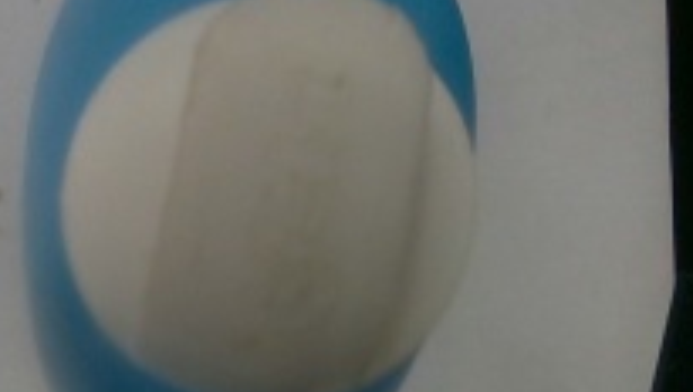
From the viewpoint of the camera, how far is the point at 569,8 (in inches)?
10.13

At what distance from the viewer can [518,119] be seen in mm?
258

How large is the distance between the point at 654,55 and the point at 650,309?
0.086 metres

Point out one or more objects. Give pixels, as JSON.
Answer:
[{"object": "white cap", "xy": [268, 201]}]

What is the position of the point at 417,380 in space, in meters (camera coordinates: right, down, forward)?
(0.024, 0.065, 0.262)

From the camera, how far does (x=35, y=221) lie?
23.0cm

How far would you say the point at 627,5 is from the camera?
0.856ft

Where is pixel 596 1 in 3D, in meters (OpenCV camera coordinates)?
(0.077, -0.061, 0.259)

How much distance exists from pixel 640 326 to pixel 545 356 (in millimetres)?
35

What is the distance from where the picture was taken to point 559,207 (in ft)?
0.868

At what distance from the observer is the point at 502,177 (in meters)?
0.259

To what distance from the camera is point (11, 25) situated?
22.2 cm

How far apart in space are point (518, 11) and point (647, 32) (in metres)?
0.043

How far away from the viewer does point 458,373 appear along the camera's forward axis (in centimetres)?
26.5
